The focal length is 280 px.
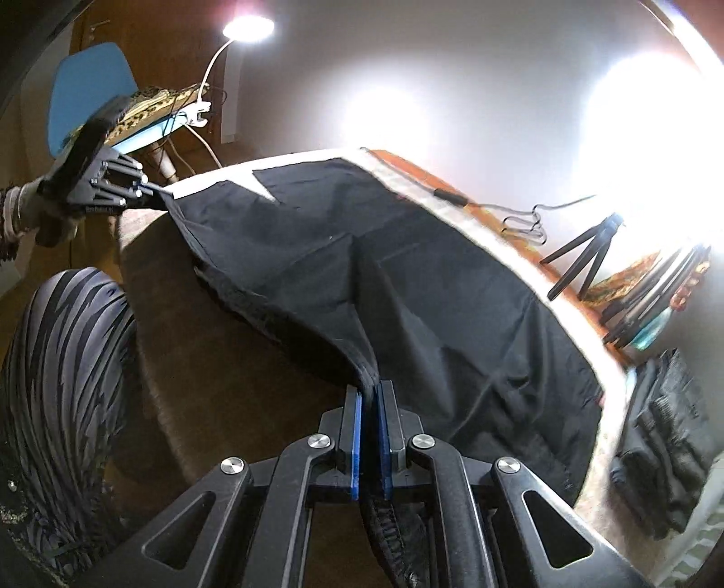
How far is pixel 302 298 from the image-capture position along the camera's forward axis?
0.226 meters

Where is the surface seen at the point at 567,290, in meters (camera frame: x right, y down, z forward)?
(0.382, -0.047, 0.426)

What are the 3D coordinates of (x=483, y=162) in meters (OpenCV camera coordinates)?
(0.243, -0.311, 0.472)

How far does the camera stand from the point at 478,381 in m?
0.224

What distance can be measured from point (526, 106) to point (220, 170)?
0.575m

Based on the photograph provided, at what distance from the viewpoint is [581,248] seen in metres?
0.378

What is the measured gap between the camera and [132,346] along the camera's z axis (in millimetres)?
184

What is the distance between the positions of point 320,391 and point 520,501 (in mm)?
170

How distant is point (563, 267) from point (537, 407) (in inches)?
13.71

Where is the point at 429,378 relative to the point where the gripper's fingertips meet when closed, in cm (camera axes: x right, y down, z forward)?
(5.1, 1.5, 8.9)

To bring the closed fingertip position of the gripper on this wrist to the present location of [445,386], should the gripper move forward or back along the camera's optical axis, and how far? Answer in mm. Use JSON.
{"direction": "forward", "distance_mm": 89}

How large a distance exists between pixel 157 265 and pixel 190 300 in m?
0.076

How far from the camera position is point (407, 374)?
0.712ft

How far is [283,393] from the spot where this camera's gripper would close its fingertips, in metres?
0.092

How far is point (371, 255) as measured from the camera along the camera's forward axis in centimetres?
31.7

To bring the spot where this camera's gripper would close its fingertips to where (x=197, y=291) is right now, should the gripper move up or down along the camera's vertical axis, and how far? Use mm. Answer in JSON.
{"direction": "up", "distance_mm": 59}

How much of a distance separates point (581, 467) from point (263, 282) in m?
0.376

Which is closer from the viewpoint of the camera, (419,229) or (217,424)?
(217,424)

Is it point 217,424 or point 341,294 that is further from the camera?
point 341,294

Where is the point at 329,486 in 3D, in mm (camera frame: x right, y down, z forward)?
(-9, 44, 62)

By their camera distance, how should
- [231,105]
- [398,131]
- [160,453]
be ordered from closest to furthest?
[160,453] < [398,131] < [231,105]

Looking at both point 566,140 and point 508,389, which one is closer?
point 508,389

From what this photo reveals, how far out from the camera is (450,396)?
0.213 meters

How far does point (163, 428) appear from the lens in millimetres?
156

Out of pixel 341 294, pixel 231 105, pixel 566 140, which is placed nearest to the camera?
pixel 341 294

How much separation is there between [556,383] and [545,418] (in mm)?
56

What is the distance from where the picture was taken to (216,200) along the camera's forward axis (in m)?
0.335
